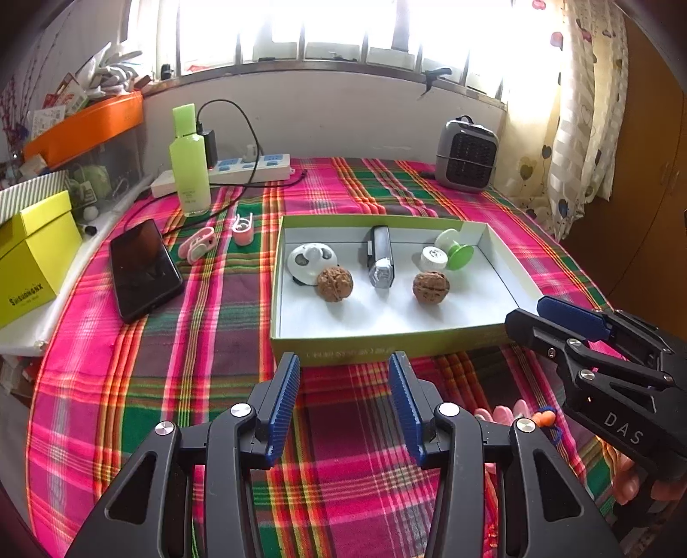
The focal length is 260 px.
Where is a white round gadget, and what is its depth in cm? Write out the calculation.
Location: (310, 260)
Opposite edges: (293, 278), (327, 245)
Size in pixels = sqrt((327 - 293)**2 + (278 - 245)**2) = 47 px
Actual size ~ 4.4 cm
Depth = focal length * actual size / size in pixels = 260 * 4.4 / 47 = 24.3 cm
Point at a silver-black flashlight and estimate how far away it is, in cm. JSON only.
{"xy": [380, 262], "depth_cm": 22.3}
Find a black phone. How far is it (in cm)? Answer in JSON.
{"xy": [144, 271], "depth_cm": 21.8}
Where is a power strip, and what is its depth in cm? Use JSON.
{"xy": [273, 170], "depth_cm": 38.7}
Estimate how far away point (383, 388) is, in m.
0.172
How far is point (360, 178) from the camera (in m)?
0.429
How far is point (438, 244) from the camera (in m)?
0.263
